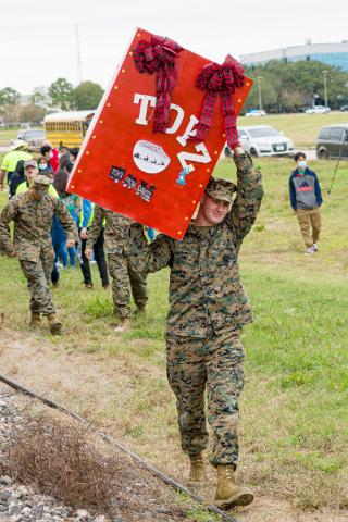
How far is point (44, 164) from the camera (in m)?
16.141
